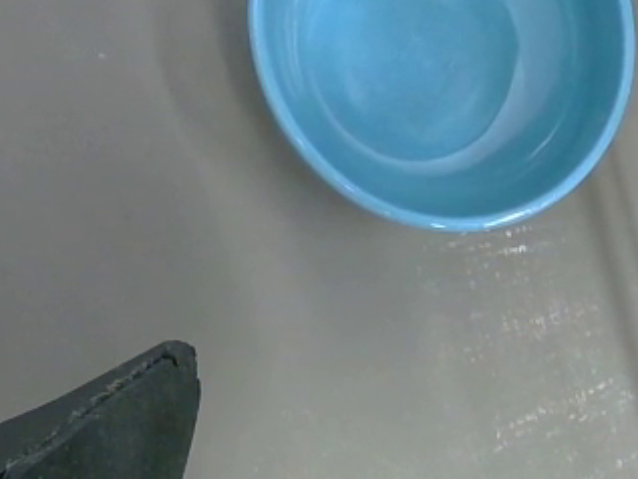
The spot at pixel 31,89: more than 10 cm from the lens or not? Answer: Yes
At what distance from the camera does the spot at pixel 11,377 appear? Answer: 23.8 cm
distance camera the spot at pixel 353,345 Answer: 25.6 cm
